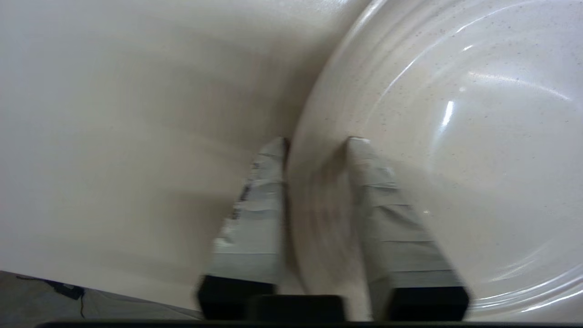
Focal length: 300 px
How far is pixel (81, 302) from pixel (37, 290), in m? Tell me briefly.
About 0.19 m, straight-line.
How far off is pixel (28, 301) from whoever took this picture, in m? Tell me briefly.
Somewhere near 1.35 m.
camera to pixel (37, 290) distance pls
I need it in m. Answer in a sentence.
It's about 1.31 m away.
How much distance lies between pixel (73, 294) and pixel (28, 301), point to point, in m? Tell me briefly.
Roughly 0.23 m in a straight line.
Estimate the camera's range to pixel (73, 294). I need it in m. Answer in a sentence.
Its depth is about 1.32 m.
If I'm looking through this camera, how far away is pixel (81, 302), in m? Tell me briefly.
About 1.35 m from the camera.
